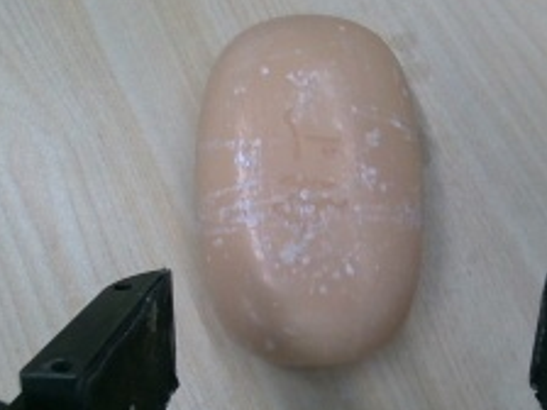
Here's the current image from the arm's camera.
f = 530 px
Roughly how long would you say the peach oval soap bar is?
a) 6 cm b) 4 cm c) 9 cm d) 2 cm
c) 9 cm
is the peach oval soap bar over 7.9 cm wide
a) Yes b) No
b) No
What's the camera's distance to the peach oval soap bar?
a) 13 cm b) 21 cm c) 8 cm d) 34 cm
a) 13 cm
